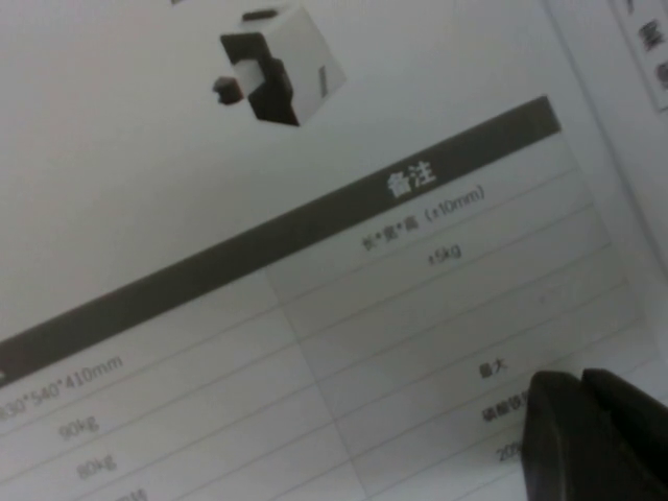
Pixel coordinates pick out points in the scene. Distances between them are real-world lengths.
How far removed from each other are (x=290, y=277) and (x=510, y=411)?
0.156ft

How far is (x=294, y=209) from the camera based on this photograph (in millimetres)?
113

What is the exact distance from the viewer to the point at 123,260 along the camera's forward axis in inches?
4.33

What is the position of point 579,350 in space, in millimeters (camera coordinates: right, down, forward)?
(46, 18, 118)

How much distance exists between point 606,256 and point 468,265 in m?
0.03

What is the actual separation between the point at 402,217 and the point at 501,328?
2.8 cm

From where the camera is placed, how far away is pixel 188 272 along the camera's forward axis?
0.364ft

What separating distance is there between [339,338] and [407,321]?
0.042 ft

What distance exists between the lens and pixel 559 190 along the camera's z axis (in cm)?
11.9

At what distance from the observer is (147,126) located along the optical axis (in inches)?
4.38

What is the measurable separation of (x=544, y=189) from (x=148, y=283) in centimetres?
7.4

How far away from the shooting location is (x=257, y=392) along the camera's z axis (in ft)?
0.37

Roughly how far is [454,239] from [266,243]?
3.5 cm

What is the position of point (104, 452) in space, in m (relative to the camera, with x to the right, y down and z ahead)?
(-0.040, 0.035, 0.110)

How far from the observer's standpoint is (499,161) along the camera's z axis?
0.12 metres

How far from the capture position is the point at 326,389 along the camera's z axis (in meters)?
0.11

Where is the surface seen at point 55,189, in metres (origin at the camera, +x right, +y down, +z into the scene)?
(-0.049, -0.011, 0.110)

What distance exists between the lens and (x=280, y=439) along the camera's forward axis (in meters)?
0.11
